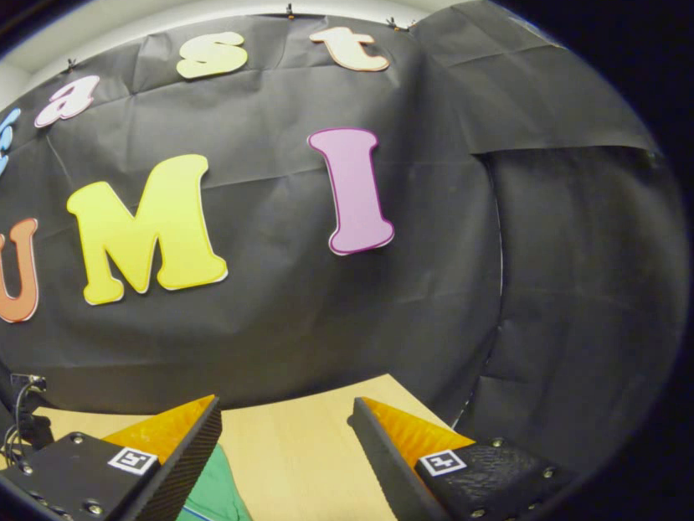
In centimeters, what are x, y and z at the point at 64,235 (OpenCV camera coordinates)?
(-60.5, -8.5, 34.2)

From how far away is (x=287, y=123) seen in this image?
531 millimetres

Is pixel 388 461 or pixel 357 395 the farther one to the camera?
pixel 357 395

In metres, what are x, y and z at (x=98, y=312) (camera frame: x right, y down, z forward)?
(-0.515, 0.115, 0.379)

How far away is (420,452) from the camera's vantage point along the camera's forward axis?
75 mm

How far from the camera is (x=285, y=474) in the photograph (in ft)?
0.971

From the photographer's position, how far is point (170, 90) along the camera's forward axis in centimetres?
44.0

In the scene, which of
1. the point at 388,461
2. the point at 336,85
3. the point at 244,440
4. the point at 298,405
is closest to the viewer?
the point at 388,461

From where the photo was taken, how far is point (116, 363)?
1.275ft

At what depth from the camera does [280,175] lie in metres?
0.518

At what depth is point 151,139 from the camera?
42.6 centimetres

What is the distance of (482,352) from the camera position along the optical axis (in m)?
0.725

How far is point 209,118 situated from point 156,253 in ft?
1.209

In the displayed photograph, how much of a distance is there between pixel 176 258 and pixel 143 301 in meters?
0.125

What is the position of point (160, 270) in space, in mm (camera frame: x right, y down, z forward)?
(-361, 15, 437)

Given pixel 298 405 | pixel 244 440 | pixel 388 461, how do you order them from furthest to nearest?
pixel 298 405 > pixel 244 440 > pixel 388 461

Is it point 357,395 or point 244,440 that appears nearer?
point 244,440

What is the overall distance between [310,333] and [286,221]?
10.59 inches

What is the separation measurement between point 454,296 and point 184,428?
2.221 feet

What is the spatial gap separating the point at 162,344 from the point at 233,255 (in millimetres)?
263

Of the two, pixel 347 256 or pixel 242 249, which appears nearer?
pixel 242 249

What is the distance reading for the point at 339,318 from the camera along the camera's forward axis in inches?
22.44

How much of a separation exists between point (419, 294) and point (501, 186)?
43.2 cm
